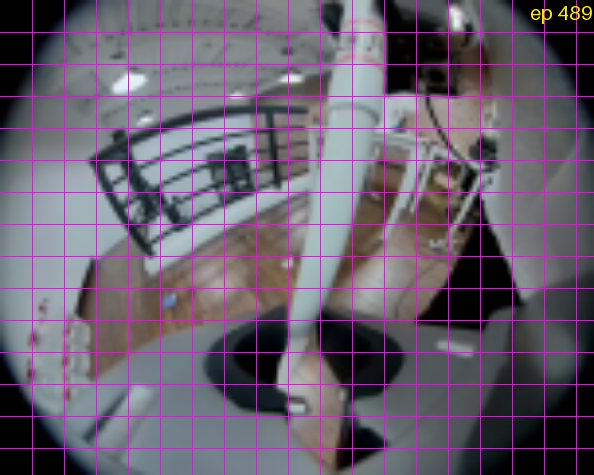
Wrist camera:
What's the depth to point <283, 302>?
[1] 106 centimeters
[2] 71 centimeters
2
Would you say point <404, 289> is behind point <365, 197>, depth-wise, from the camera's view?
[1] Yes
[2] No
2
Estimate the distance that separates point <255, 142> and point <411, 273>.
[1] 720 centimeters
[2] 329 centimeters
1
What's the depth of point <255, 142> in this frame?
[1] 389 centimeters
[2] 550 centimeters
2
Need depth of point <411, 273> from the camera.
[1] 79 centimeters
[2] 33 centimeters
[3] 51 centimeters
1
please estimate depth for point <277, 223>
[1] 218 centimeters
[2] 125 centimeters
2
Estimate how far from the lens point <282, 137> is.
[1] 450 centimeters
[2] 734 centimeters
1
